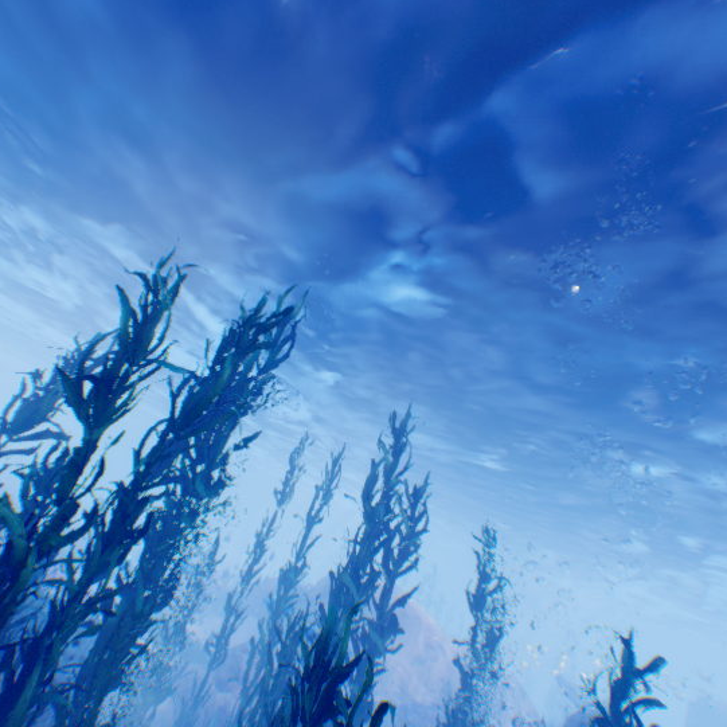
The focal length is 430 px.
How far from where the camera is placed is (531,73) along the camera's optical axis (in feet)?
21.3

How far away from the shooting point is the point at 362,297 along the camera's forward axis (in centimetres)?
1323

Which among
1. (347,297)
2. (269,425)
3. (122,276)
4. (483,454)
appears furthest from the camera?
(269,425)

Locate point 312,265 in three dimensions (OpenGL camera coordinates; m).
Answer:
(-1.53, 2.87, -12.63)

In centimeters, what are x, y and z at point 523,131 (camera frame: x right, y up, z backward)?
(260, 380, -726)

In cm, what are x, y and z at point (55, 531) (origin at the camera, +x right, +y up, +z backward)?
(-292, -159, -391)

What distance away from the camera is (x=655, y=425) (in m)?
13.9

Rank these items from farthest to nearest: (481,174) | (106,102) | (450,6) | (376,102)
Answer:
(106,102)
(481,174)
(376,102)
(450,6)

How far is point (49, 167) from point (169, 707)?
657 inches

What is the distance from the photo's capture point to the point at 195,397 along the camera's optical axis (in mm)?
5035

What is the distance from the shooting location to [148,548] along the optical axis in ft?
19.5

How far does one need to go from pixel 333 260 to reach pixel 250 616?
21.1 meters

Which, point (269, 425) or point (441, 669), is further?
point (269, 425)

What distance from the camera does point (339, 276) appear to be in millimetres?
12636

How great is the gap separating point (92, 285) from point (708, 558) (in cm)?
3514

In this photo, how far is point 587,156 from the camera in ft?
23.9

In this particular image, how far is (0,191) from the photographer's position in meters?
15.3

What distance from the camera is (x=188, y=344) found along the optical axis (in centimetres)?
2323

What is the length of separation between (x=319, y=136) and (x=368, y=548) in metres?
8.33

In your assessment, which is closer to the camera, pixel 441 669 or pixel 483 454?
pixel 441 669

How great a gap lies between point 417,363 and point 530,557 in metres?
38.7

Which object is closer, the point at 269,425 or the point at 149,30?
the point at 149,30

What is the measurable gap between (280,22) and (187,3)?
5.62 ft
